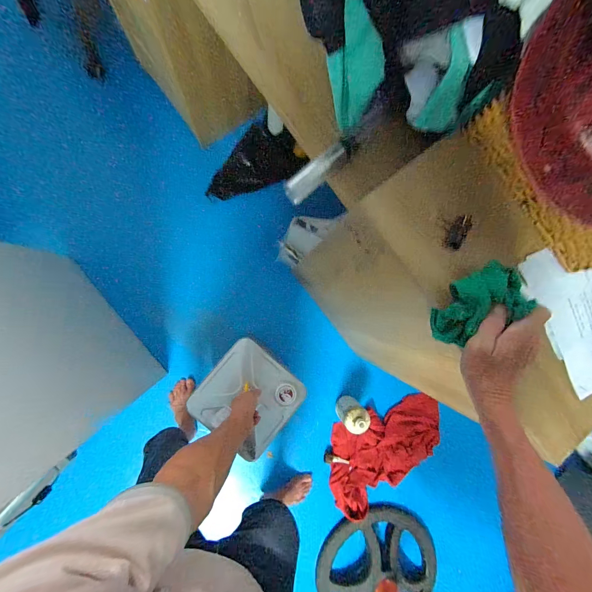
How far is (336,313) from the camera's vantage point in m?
1.155

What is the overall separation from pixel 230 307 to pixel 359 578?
1.211 meters

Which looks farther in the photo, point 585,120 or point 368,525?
point 368,525

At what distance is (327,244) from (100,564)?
39.91 inches

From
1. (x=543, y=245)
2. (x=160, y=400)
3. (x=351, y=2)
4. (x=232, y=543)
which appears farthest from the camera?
(x=160, y=400)

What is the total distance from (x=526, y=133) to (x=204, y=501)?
592 mm

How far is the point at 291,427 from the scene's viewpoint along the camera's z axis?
3.938 ft

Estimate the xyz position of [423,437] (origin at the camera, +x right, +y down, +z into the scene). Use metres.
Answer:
(0.529, 0.588, 1.167)

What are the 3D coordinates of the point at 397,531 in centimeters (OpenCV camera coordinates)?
(41.7, 96.9, 115.3)

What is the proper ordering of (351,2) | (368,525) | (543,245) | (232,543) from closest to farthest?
(351,2) < (543,245) < (232,543) < (368,525)

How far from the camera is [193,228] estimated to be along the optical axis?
1.100 metres

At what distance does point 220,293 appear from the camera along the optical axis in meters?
1.194

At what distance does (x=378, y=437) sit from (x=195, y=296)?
37.58 inches

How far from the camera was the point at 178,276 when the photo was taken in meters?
1.094

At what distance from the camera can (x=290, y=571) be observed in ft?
2.043

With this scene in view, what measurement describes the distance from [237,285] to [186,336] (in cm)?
29.3

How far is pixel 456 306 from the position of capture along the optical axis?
34.5 cm

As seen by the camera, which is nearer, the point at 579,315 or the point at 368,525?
the point at 579,315

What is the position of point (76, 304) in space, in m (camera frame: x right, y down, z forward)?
(-0.585, 0.022, 0.748)

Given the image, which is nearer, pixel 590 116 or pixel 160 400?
pixel 590 116

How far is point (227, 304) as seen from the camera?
1211 millimetres

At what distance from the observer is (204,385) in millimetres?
738

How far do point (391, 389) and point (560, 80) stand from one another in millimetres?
1112
